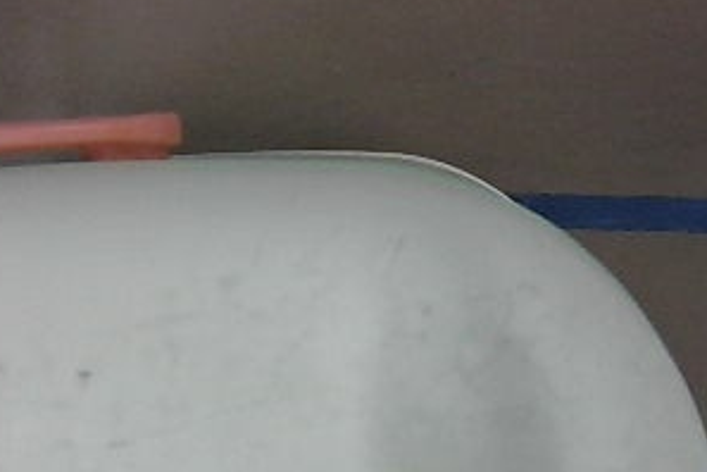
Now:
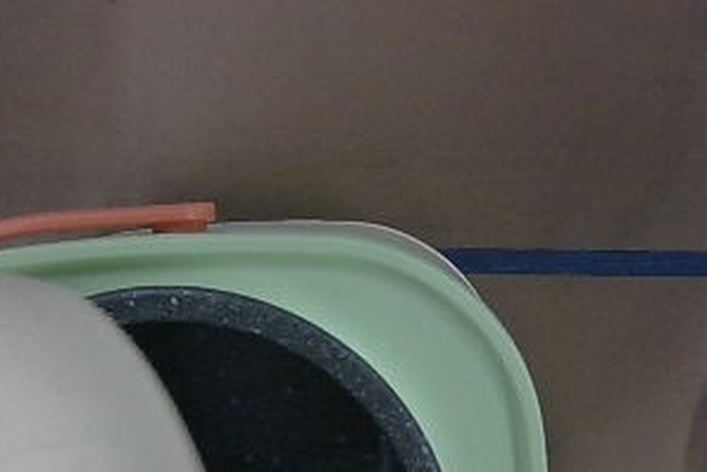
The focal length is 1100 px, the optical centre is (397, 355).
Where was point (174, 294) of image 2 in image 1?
moved
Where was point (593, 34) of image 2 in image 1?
out of view
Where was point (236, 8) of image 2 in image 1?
out of view
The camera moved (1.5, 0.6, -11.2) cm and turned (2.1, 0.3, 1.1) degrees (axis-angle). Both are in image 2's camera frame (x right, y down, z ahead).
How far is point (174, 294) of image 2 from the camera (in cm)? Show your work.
In image 1: it moved, so can't triangulate
Depth ≈ 26.0 cm
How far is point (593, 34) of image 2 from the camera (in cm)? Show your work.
In image 1: out of view, so can't triangulate
Depth ≈ 41.9 cm
